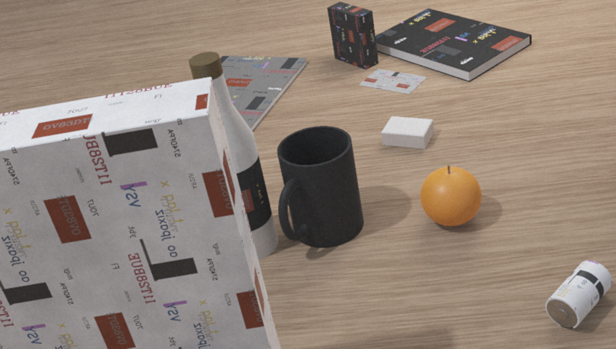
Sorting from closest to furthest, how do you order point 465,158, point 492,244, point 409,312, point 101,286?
1. point 101,286
2. point 409,312
3. point 492,244
4. point 465,158

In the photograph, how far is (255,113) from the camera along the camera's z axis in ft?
3.59

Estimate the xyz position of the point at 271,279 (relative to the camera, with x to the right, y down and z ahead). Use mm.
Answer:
(-39, 111, 805)

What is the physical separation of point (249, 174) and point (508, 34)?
0.56 m

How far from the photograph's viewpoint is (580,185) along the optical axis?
0.85 m

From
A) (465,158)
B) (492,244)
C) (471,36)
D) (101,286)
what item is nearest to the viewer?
(101,286)

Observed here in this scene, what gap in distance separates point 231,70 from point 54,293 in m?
0.70

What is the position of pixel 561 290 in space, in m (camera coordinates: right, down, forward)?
(0.226, 0.103, 0.682)

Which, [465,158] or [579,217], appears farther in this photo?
[465,158]

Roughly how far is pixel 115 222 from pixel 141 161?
2.21 inches

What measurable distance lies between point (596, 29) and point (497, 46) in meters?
0.16

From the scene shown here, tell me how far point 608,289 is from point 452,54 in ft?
1.71

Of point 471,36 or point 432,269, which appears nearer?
point 432,269

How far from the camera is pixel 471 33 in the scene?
46.54 inches

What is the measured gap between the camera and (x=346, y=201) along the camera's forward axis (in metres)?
0.81

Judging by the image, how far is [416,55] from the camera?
45.30 inches

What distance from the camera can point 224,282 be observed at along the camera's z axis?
0.58 m

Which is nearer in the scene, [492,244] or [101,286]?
[101,286]

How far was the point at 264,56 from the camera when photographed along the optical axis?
1275 millimetres

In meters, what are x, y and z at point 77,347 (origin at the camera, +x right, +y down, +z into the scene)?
(-0.184, 0.137, 0.609)

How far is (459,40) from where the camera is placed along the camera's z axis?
1168 mm

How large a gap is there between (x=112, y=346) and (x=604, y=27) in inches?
35.30

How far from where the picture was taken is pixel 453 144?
0.96 meters
